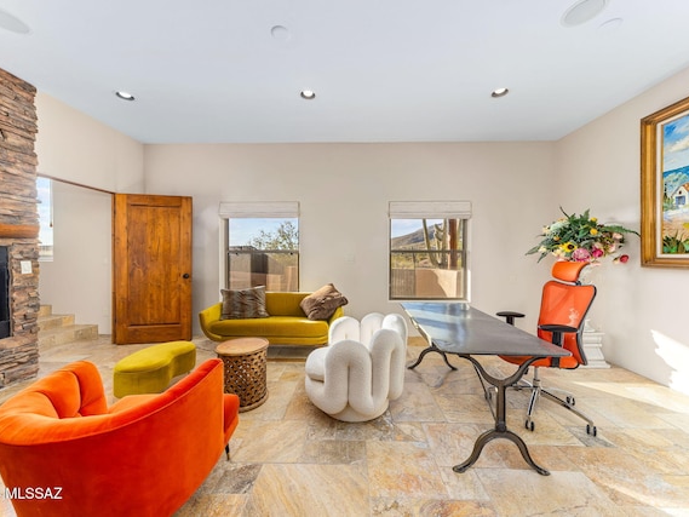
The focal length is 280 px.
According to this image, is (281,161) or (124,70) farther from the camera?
(281,161)

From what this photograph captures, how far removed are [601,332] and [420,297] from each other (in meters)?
2.09

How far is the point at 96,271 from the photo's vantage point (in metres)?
4.14

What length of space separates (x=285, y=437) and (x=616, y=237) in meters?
3.65

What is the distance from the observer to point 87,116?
338 cm

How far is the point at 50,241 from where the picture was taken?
419 cm

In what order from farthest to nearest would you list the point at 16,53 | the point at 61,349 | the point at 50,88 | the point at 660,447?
the point at 61,349, the point at 50,88, the point at 16,53, the point at 660,447

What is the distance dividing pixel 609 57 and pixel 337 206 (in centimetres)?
307

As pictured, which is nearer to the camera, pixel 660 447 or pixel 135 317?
pixel 660 447

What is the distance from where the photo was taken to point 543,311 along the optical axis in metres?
2.52

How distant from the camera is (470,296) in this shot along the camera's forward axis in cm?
417

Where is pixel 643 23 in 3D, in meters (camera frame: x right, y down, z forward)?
(2.10, -1.65, 1.99)

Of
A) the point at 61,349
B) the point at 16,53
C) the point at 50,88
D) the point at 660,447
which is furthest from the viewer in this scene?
the point at 61,349

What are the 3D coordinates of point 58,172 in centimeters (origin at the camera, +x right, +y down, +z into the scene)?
(-312, -94, 308)

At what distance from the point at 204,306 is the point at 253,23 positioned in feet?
11.8

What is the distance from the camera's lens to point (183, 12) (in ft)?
6.20

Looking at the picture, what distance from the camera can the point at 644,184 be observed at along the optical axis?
279cm

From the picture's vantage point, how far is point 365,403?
76.2 inches

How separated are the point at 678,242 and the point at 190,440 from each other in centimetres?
400

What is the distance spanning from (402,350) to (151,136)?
14.1 ft

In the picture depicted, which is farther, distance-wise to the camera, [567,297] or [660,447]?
[567,297]

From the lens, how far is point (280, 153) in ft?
13.7

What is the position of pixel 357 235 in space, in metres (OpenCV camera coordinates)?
(0.20, -0.34, 4.18)
